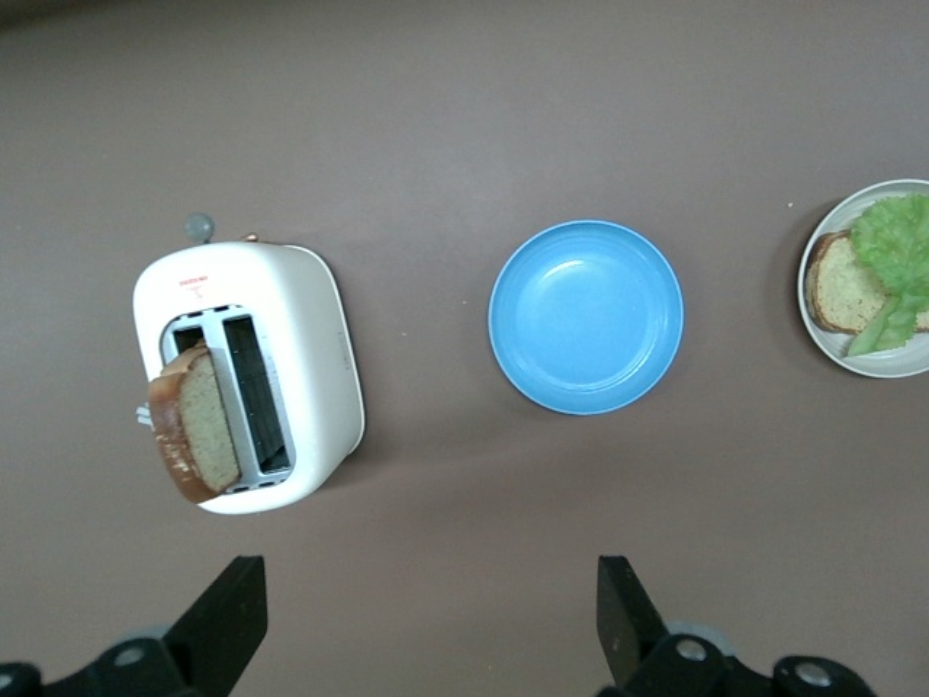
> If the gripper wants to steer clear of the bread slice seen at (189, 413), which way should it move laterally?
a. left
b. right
b. right
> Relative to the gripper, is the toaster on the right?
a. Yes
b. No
b. No
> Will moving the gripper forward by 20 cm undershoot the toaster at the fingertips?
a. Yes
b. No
a. Yes
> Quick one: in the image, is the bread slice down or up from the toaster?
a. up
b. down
b. down
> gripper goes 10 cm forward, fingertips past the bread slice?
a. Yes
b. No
b. No
